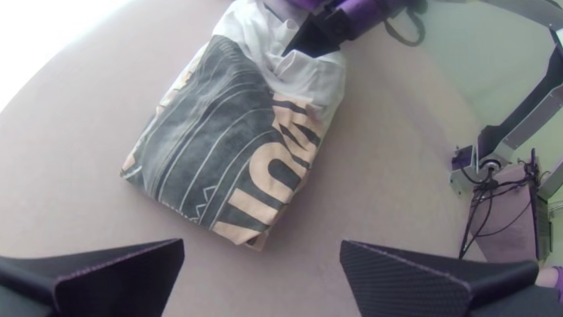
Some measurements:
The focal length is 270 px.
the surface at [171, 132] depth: 237 millimeters
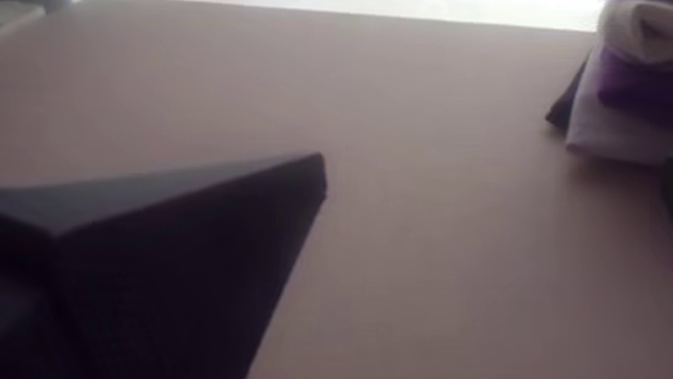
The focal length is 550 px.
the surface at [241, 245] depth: 86 millimeters
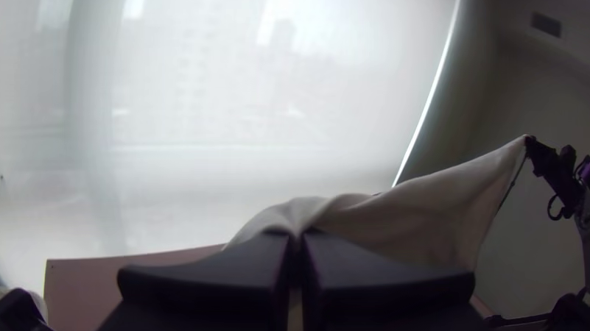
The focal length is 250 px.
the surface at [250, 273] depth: 49 millimeters
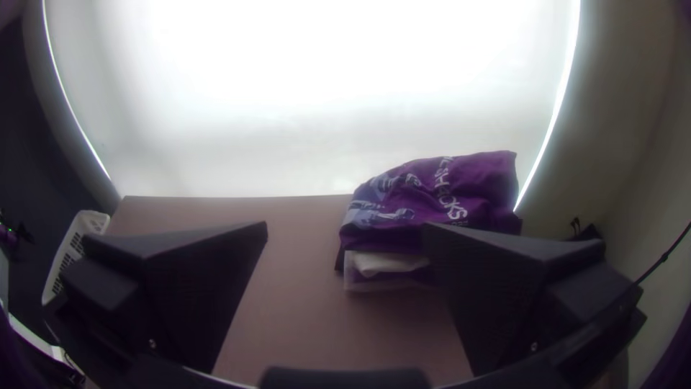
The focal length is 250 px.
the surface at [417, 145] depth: 634 millimeters
